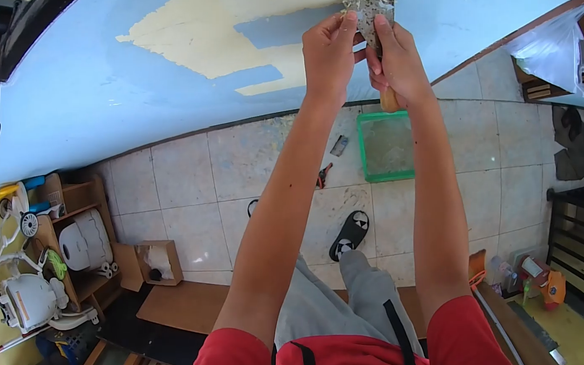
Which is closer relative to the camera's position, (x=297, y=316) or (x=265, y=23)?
(x=265, y=23)

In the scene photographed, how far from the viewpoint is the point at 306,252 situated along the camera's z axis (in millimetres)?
1412

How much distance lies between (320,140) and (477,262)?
1.49 metres

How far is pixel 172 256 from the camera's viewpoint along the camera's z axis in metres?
1.41

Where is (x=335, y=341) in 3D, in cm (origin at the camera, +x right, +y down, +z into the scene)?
(8.6, 32.4, 45.1)

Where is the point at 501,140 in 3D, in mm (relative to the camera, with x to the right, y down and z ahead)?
(1200, -269, 1116)

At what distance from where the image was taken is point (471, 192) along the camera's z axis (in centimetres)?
117.5

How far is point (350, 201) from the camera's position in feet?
4.20

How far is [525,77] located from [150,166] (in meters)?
2.38

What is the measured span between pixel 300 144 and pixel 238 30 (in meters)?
0.22

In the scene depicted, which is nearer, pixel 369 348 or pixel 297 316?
pixel 369 348

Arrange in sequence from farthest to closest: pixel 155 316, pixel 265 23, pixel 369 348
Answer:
1. pixel 155 316
2. pixel 369 348
3. pixel 265 23

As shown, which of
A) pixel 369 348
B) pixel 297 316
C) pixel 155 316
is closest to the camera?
pixel 369 348

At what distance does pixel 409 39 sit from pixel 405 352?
1.793ft

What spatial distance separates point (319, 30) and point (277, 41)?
0.522 feet

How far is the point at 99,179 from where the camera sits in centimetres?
147.9

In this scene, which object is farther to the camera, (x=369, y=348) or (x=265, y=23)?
(x=369, y=348)

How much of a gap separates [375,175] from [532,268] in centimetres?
120.4

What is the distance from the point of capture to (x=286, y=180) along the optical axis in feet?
0.95

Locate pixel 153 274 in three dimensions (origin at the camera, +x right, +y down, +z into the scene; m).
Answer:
(-0.955, 0.607, 1.497)

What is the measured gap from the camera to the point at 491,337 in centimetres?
17.5

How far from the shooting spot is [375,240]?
1.29m

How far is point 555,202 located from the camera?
1077 millimetres
